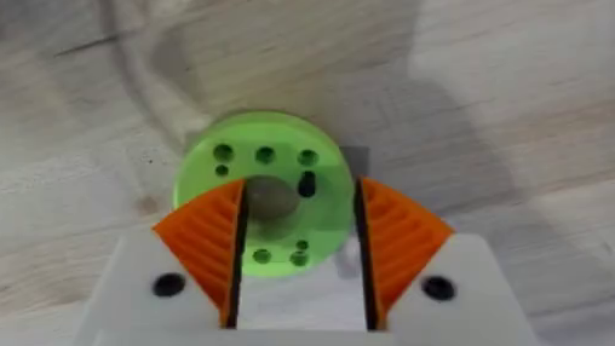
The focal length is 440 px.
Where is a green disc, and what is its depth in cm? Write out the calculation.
Location: (265, 148)
Edge pixels: (208, 128), (333, 251)
Size in pixels = √((333 − 208)² + (251 − 128)²) = 175 px
Physical size ≈ 8.8 cm
Depth = focal length × physical size / size in pixels = 440 × 8.8 / 175 = 22.1 cm
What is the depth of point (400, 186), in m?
0.230
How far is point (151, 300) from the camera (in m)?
0.116
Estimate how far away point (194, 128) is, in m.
0.217
